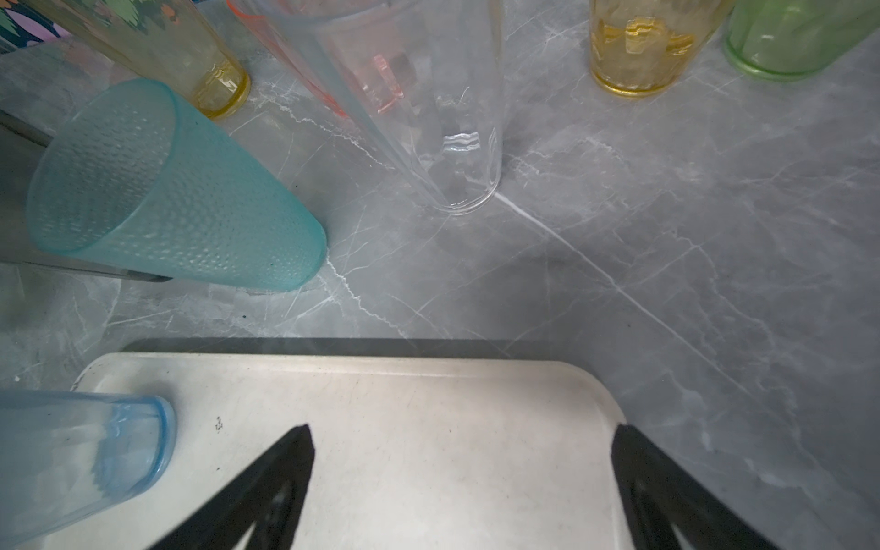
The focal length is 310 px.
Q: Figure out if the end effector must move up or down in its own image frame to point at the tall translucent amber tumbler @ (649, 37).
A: Up, in its own frame.
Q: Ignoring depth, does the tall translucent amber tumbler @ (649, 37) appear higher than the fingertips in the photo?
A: Yes.
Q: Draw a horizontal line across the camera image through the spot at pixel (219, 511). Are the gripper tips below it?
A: No.
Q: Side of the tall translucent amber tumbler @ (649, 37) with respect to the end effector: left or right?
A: The tall translucent amber tumbler @ (649, 37)? right.
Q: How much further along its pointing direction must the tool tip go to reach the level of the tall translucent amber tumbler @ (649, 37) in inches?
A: The tall translucent amber tumbler @ (649, 37) is 5.7 inches ahead.
